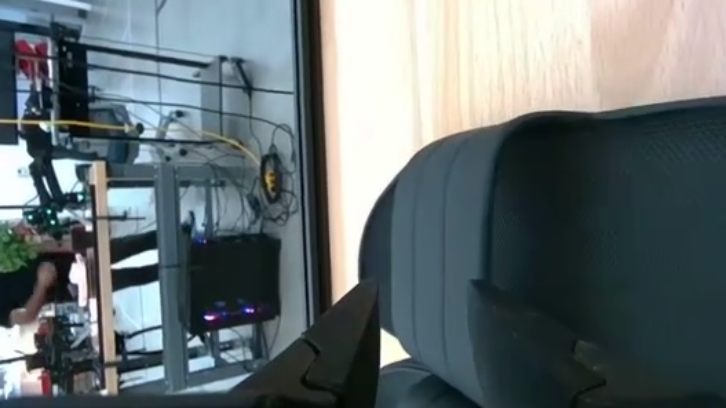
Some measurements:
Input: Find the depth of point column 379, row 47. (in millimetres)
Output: 330 millimetres
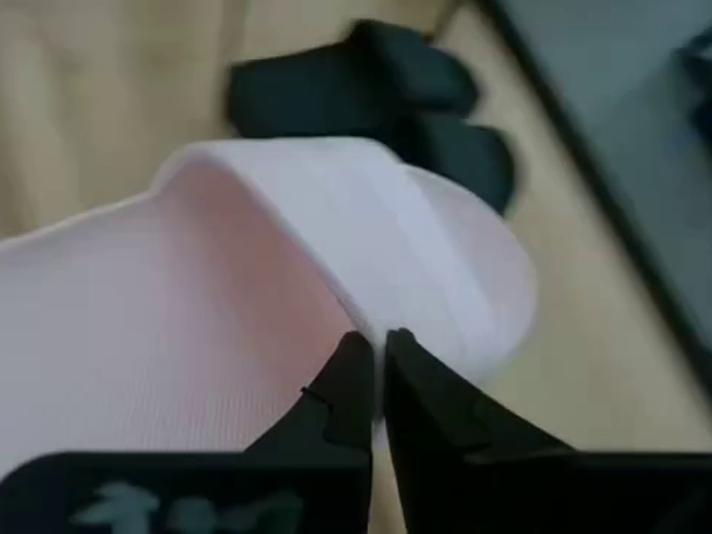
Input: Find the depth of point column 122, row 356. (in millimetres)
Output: 139 millimetres
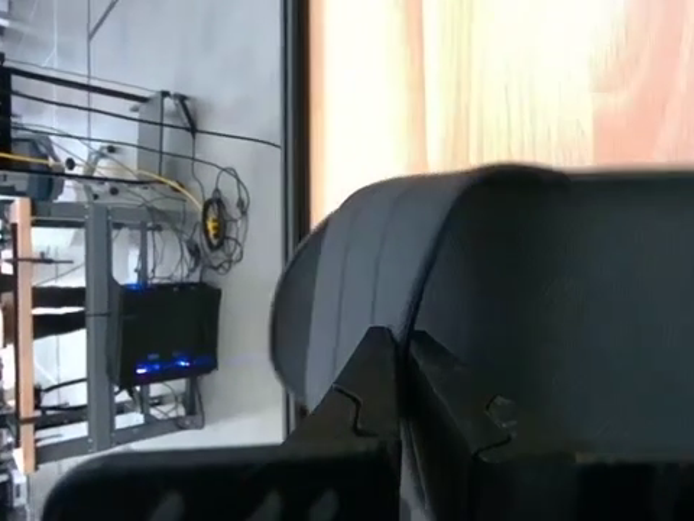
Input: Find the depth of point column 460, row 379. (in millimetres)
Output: 77 millimetres
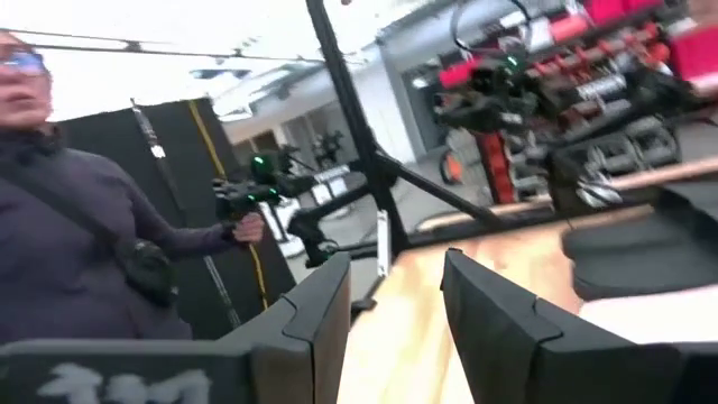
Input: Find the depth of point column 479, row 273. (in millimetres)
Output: 88 millimetres
